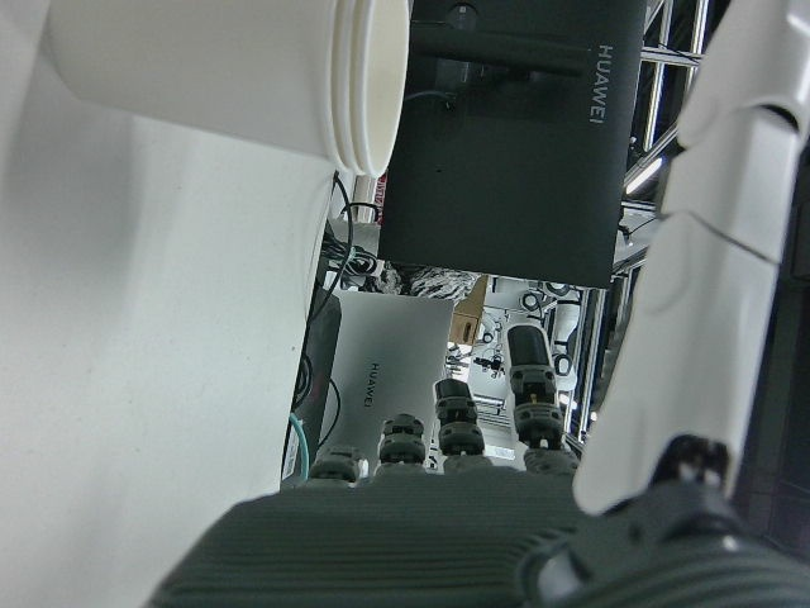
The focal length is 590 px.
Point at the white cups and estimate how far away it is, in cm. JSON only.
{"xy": [242, 71], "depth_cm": 19.2}
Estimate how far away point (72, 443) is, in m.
0.257
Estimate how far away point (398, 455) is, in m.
0.192
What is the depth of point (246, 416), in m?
0.471
